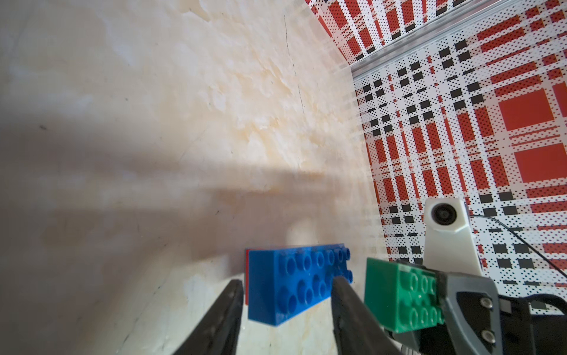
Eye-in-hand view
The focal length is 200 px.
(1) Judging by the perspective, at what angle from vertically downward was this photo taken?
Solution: around 54 deg
